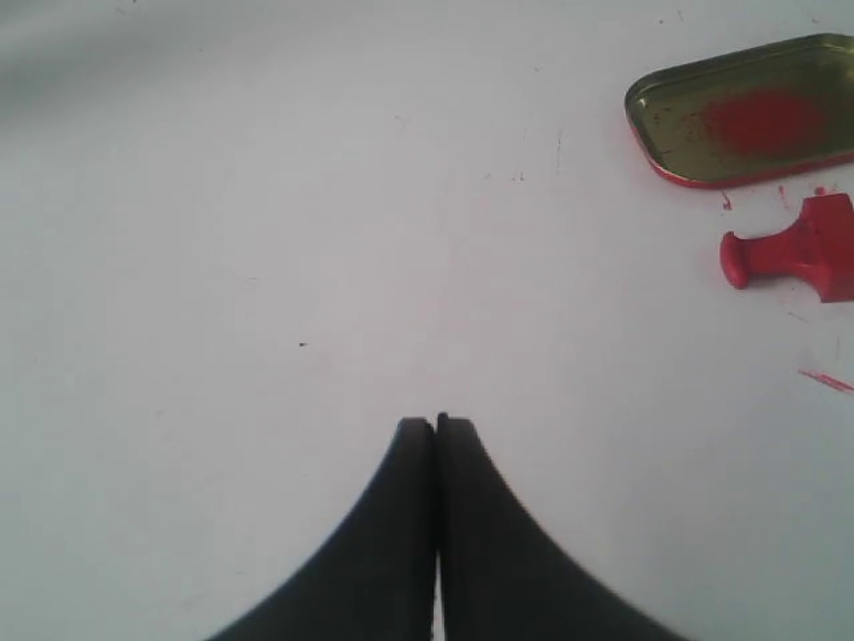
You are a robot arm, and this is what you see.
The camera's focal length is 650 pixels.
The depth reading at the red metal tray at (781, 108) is 342 millimeters.
